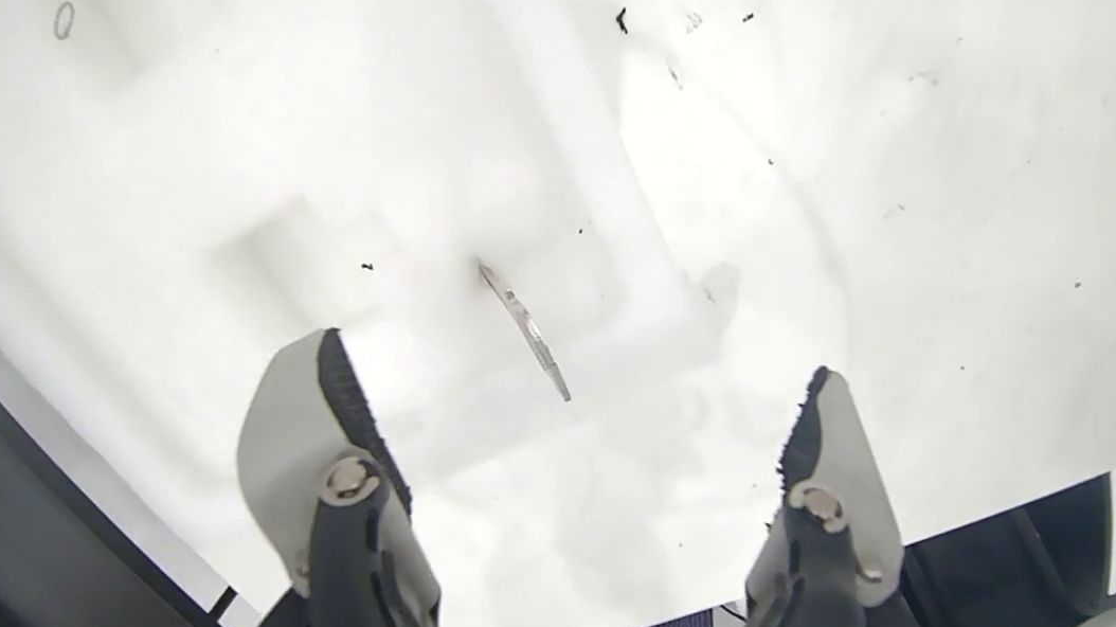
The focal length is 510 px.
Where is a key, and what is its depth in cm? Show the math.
Location: (523, 319)
Opposite edges: (484, 262), (570, 393)
Size in pixels = √((570 - 484)² + (393 - 262)²) = 157 px
Actual size ≈ 5.9 cm
Distance = focal length · actual size / size in pixels = 510 · 5.9 / 157 = 19.2 cm
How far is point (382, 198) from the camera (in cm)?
16.2
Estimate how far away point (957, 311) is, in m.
0.188
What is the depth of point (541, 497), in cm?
22.3
